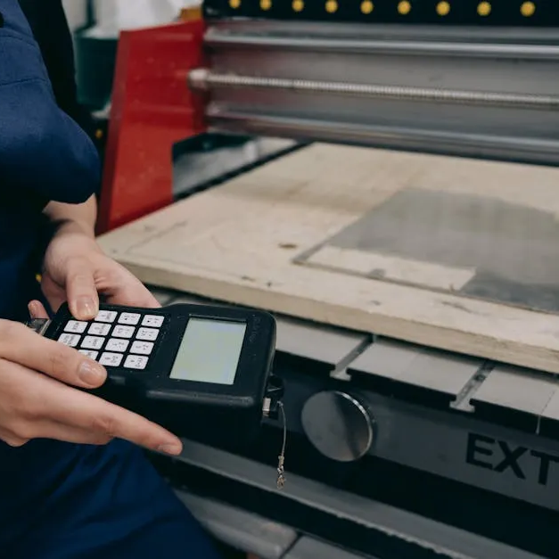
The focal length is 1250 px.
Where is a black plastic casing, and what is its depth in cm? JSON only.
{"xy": [193, 397], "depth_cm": 85.7}
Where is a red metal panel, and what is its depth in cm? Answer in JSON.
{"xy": [149, 118], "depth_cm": 138.6}
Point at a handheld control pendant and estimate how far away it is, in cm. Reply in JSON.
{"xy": [183, 366], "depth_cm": 89.4}
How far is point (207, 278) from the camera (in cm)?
111.9
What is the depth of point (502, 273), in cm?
109.6
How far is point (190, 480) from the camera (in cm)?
119.8
